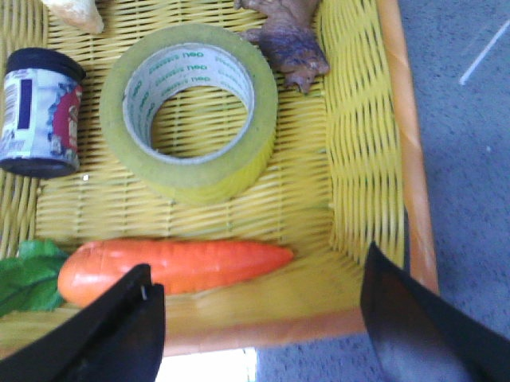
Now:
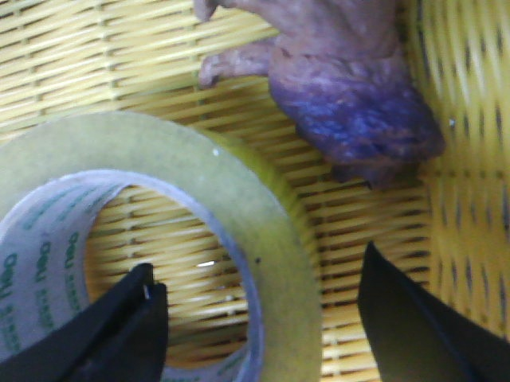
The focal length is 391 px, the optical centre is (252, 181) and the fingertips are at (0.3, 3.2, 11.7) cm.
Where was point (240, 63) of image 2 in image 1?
[246, 35]
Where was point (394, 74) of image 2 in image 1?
[308, 33]
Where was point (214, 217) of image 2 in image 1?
[239, 60]
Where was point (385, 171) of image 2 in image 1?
[306, 79]
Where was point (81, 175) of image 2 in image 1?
[185, 44]
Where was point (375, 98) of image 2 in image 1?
[301, 39]
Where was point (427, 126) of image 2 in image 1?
[321, 56]
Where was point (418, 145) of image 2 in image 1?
[318, 62]
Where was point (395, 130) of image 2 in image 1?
[308, 50]
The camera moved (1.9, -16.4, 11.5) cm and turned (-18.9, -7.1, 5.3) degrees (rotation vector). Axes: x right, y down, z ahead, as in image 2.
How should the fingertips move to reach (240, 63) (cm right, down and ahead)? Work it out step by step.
Match in image 1: (246, 35)
Lens distortion: small
Corrected for the turn = (246, 35) rotated by (18.9, 7.1, -5.3) degrees = (276, -142)
Parallax in y = -142 - 63 = -205 px
Pixels from centre = -142 - 181 = -323 px
Depth = (focal length * move down - pixels from centre * move ahead) / parallax = (391 * (-16.4) - (-323) * 11.5) / (-205) = (-6412.4 - (-3714.5)) / (-205) = -2697.9 / (-205) = 13.2 cm
Right of the camera = (x - centre x) * depth / focal length = (240 - 252) * 13.2 / 391 = -0.4 cm
Down from the camera = (y - centre y) * depth / focal length = (63 - 181) * 13.2 / 391 = -4.0 cm
From the fingertips = (right, down, depth) - fingertips = (-0.4, -4.0, 13.2) - (0.3, 3.2, 11.7) = (-0.7, -7.2, 1.5) cm
Is that point where the fingertips would close? no
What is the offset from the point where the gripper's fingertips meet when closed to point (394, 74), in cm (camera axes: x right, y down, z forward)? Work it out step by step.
Match in image 1: (308, 33)
Lens distortion: small
Corrected for the turn = (308, 33) rotated by (18.9, 7.1, -5.3) degrees = (353, -159)
Parallax in y = -159 - 74 = -233 px
Pixels from centre = -159 - 181 = -340 px
Depth = (focal length * move down - pixels from centre * move ahead) / parallax = (391 * (-16.4) - (-340) * 11.5) / (-233) = (-6412.4 - (-3910)) / (-233) = -2502.4 / (-233) = 10.7 cm
Right of the camera = (x - centre x) * depth / focal length = (394 - 252) * 10.7 / 391 = 3.9 cm
Down from the camera = (y - centre y) * depth / focal length = (74 - 181) * 10.7 / 391 = -2.9 cm
From the fingertips = (right, down, depth) - fingertips = (3.9, -2.9, 10.7) - (0.3, 3.2, 11.7) = (3.6, -6.1, -1.0) cm
Is that point where the fingertips would close? no
